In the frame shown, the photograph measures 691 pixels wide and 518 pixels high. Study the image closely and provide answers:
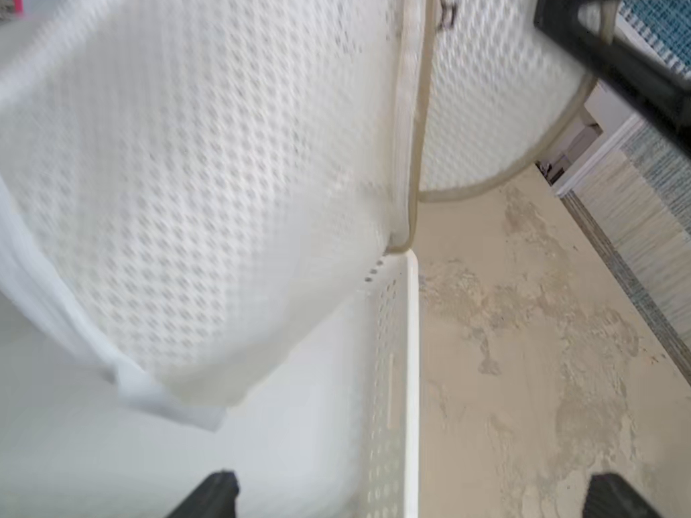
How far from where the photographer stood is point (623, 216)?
0.686m

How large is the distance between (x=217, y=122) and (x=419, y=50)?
0.077 metres

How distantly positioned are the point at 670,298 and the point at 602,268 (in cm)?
12.4

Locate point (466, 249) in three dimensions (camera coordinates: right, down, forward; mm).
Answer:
(163, -13, 585)

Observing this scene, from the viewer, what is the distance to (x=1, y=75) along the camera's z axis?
0.375ft

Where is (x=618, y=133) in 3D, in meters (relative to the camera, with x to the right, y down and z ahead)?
(0.431, -0.186, 0.645)

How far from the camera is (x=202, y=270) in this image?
0.148m

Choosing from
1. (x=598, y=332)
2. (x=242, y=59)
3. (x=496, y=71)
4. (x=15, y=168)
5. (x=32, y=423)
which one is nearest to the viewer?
(x=15, y=168)

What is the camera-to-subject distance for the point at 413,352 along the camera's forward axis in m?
0.394

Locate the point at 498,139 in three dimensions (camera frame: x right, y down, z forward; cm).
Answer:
(6.7, -4.9, 18.7)

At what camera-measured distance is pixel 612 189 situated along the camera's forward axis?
2.277ft

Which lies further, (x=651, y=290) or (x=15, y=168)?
(x=651, y=290)

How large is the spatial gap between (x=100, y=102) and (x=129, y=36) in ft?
0.058

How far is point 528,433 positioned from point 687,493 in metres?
0.225

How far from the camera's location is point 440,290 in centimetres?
53.5

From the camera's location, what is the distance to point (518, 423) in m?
0.475

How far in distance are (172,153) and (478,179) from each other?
0.418 feet

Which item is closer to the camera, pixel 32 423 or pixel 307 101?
pixel 307 101

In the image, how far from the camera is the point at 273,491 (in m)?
0.379

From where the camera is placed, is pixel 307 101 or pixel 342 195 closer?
pixel 307 101

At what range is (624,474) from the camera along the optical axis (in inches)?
18.87

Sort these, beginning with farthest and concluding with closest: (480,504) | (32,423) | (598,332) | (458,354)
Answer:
(598,332), (458,354), (480,504), (32,423)

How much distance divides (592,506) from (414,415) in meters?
0.283
